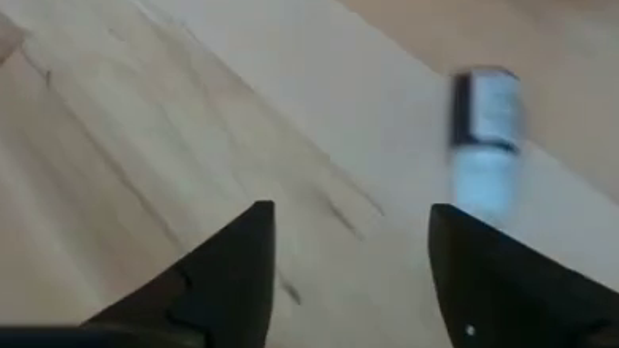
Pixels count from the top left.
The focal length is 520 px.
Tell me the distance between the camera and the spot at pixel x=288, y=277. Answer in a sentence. The camera is 6.4 in from the spot at pixel x=288, y=277.
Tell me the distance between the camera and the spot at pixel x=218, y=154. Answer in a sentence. The camera is 7.0 in from the spot at pixel x=218, y=154.
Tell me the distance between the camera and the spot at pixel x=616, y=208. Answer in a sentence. The camera is 5.6 in from the spot at pixel x=616, y=208.
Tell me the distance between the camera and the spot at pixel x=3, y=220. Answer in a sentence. The camera is 7.7 in from the spot at pixel x=3, y=220.
